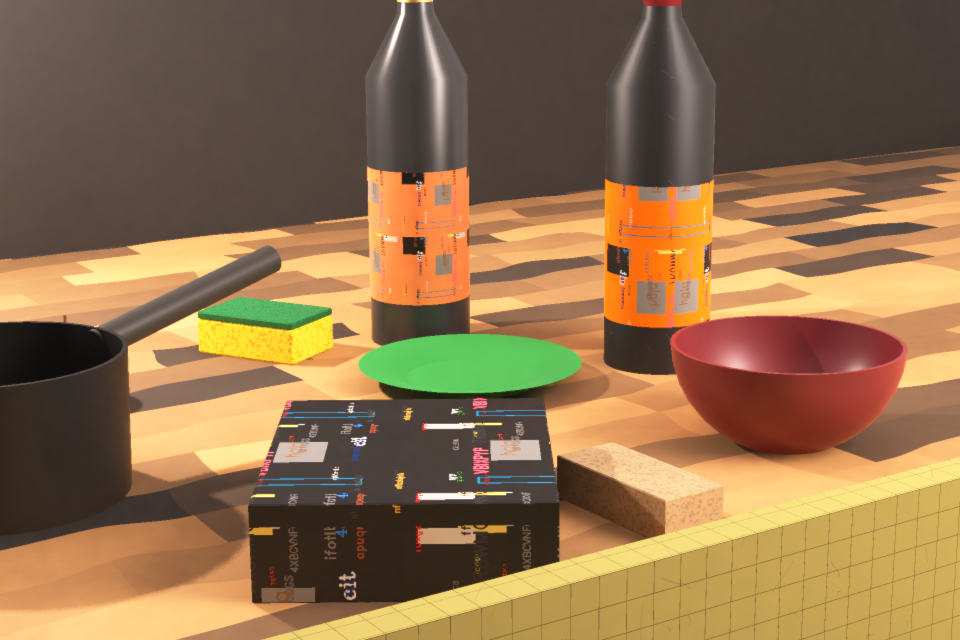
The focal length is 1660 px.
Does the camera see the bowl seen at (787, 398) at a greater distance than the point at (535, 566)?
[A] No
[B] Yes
B
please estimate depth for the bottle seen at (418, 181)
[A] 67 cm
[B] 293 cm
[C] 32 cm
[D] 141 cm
D
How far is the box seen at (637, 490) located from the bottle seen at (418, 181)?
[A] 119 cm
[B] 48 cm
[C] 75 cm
B
